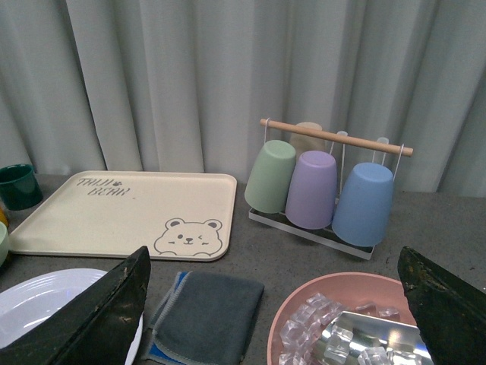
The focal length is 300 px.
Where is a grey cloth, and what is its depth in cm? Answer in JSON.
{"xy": [201, 323], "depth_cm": 37.1}
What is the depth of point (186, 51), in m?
0.554
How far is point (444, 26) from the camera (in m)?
0.542
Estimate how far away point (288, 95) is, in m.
0.630
